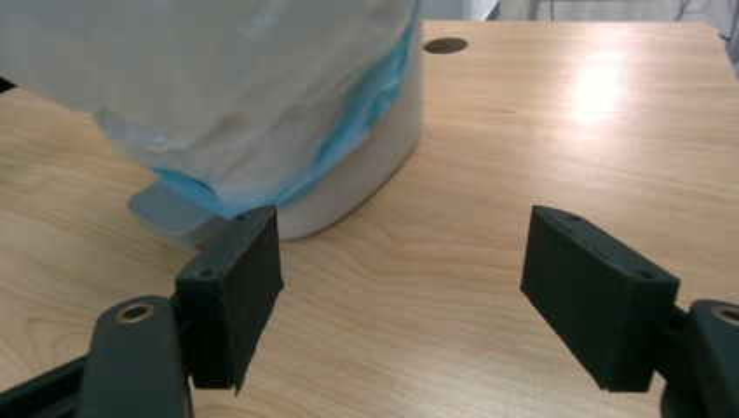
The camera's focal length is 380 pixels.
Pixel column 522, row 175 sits 9.7 in from the camera.
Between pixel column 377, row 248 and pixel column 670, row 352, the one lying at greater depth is pixel column 377, row 248.
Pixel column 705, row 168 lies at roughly 9.0 in from the camera.
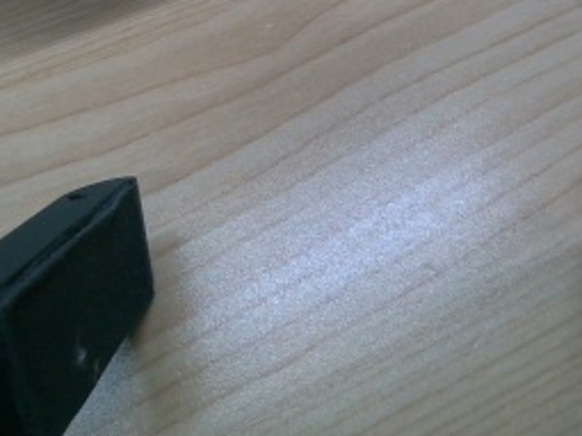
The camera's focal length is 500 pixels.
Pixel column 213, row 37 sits 4.9 in from the camera.
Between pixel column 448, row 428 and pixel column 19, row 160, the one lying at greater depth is pixel column 19, row 160.
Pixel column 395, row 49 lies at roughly 4.7 in from the camera.
